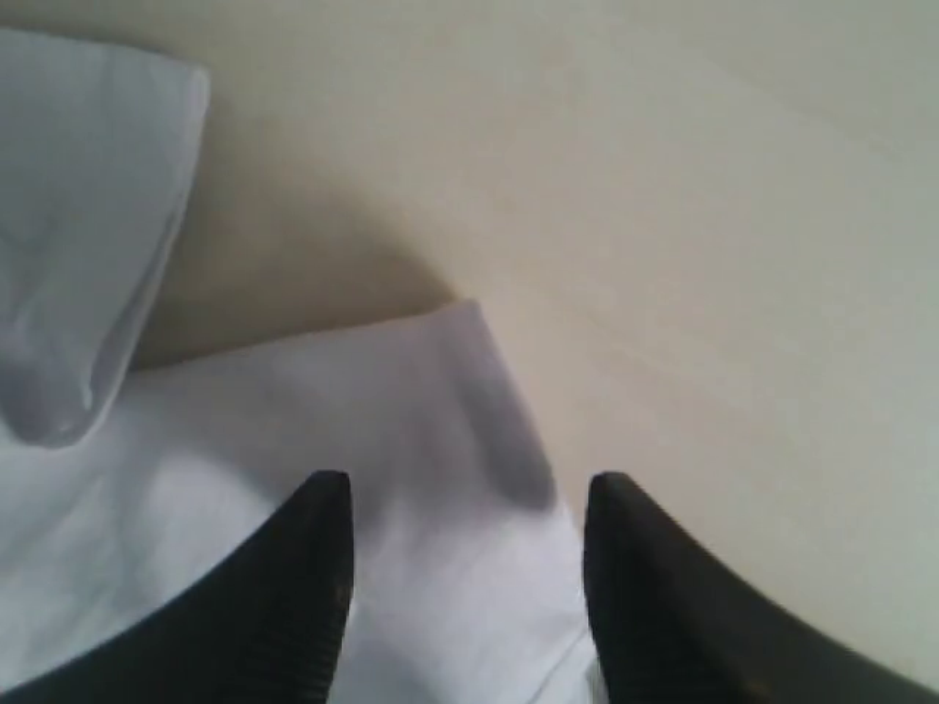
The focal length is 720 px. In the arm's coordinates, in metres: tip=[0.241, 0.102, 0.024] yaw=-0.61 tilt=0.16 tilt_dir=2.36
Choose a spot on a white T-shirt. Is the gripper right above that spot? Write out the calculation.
White T-shirt: at (295, 426)
Going straight down, the gripper lands at: (484, 439)
Error right in the picture ≈ -0.038 m
Error up in the picture ≈ 0.003 m
Picture right, in the arm's axes = (cos(yaw), sin(yaw)) = (cos(-0.61), sin(-0.61)) = (0.820, -0.573)
Picture up, in the arm's axes = (-sin(yaw), cos(yaw)) = (0.573, 0.820)
Move = error right · picture right + error up · picture up = -0.038 · (0.820, -0.573) + 0.003 · (0.573, 0.820) = (-0.029, 0.024) m
New position = tip + move = (0.241, 0.102) + (-0.029, 0.024) = (0.212, 0.126) m
Distance to move = √((-0.029)² + 0.024²) = 0.038 m
Lined up (within 0.02 m)? 0.038 ≥ 0.02, so no
